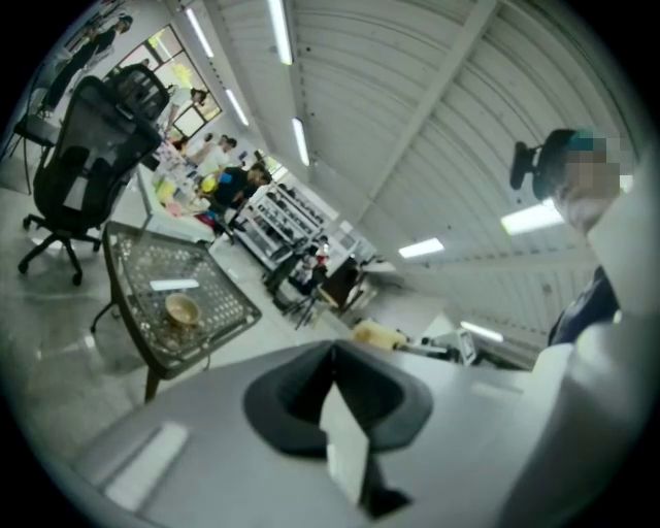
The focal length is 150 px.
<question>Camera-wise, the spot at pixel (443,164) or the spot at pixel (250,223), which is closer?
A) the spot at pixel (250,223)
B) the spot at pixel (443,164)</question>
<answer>B</answer>
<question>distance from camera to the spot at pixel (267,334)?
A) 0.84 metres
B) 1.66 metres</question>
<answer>B</answer>
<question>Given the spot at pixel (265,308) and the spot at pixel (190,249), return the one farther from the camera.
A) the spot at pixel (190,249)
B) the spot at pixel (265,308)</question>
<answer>B</answer>
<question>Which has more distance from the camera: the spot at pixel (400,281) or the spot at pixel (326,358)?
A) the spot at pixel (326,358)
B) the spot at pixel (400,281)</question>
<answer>B</answer>
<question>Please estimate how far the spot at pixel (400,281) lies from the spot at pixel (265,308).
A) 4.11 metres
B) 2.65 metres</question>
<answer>A</answer>
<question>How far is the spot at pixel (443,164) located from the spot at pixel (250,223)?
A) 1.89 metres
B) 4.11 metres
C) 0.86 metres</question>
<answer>B</answer>
